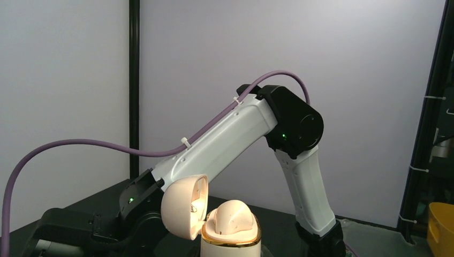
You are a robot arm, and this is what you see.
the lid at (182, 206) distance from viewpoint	24.5 cm
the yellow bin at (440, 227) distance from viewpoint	55.2 cm
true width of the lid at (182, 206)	5.3 cm
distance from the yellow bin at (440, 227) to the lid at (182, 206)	65.4 cm
